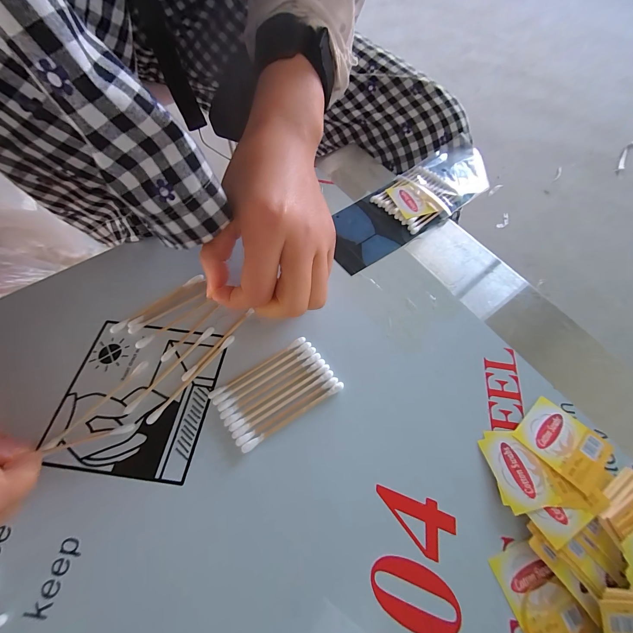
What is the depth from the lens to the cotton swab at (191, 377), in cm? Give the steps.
Opposite edges: (230, 335), (146, 422)
Actual size parallel to the image plane: about 7.9 cm
Size in the image = sqrt((230 - 146)^2 + (422 - 335)^2) = 121 px
Focal length: about 290 px
Distance from the camera = focal length * actual size / size in the image = 290 * 7.9 / 121 = 18.9 cm
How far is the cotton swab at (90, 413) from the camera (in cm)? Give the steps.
Opposite edges: (41, 455), (147, 363)
Actual size parallel to the image plane: about 8.7 cm
Size in the image = sqrt((147 - 41)^2 + (455 - 363)^2) = 140 px
Distance from the camera = focal length * actual size / size in the image = 290 * 8.7 / 140 = 18.0 cm
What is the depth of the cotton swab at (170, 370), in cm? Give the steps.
Opposite edges: (123, 412), (211, 327)
Actual size parallel to the image plane: about 8.0 cm
Size in the image = sqrt((211 - 123)^2 + (412 - 327)^2) = 122 px
Distance from the camera = focal length * actual size / size in the image = 290 * 8.0 / 122 = 19.0 cm
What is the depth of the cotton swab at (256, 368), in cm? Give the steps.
Opposite edges: (210, 399), (306, 341)
Actual size parallel to the image plane: about 7.4 cm
Size in the image = sqrt((306 - 210)^2 + (399 - 341)^2) = 112 px
Distance from the camera = focal length * actual size / size in the image = 290 * 7.4 / 112 = 19.2 cm
